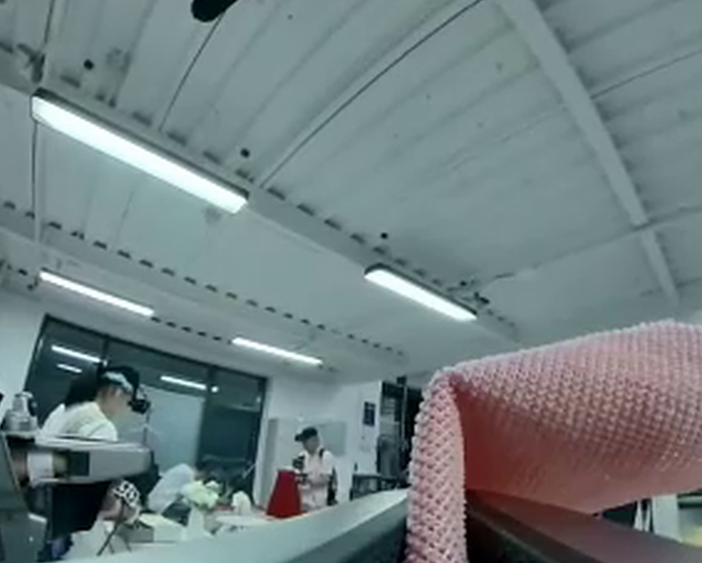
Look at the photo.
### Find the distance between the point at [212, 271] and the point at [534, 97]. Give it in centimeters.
~318.1 cm

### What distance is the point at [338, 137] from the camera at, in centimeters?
~207.9 cm

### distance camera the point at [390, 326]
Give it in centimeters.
~455.2 cm

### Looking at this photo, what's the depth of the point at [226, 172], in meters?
~2.422 m

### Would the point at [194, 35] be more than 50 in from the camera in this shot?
Yes

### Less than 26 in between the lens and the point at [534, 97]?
No

